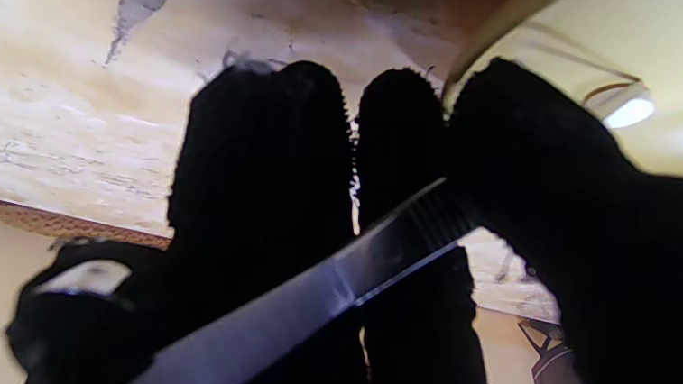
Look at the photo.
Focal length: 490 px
What's the depth to the spot at pixel (308, 324)? In inches, please. Tell me briefly.
=> The camera is 2.9 in from the spot at pixel (308, 324).
What's the depth to the spot at pixel (261, 336)? In inches, please. Tell me briefly.
=> The camera is 2.7 in from the spot at pixel (261, 336).
What's the depth to the spot at pixel (438, 250)? In inches, please. Tell me briefly.
=> The camera is 3.5 in from the spot at pixel (438, 250).
What's the depth to the spot at pixel (588, 193)? In inches, please. Tell me briefly.
=> The camera is 2.5 in from the spot at pixel (588, 193).
What's the depth to the spot at pixel (654, 43)? In inches, please. Tell me briefly.
=> The camera is 3.9 in from the spot at pixel (654, 43).
What's the depth to the spot at pixel (587, 150)? In inches, please. Tell me briefly.
=> The camera is 2.7 in from the spot at pixel (587, 150).
Please report the distance between the lens and the spot at pixel (41, 176). In inches, please. Tell me briefly.
=> Roughly 10.4 in from the viewpoint.
